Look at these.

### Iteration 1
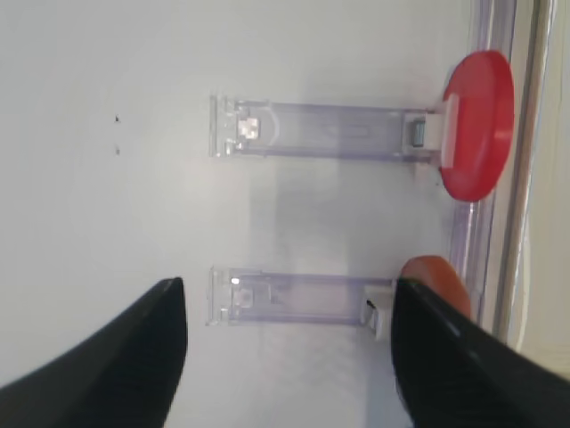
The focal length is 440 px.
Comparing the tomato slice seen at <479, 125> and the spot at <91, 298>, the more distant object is the spot at <91, 298>.

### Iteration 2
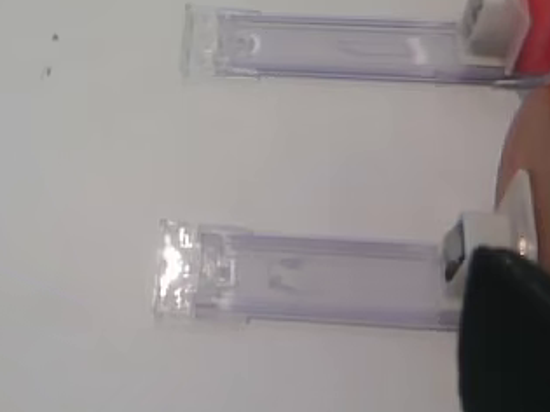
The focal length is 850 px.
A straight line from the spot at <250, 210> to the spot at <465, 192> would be 8.8cm long.
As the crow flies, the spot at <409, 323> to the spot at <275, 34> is 14.7cm.
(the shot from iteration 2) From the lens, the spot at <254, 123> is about 37.6cm away.
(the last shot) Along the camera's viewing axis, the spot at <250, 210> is 35.6cm out.
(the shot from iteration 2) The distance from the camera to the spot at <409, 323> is 33.6cm.
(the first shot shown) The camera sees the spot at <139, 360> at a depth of 8.7cm.
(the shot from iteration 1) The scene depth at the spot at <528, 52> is 28.3cm.
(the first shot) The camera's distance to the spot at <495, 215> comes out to 29.9cm.
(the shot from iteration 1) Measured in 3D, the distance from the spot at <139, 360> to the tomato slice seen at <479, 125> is 20.1cm.
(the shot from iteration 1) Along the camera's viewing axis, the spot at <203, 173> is 29.4cm out.
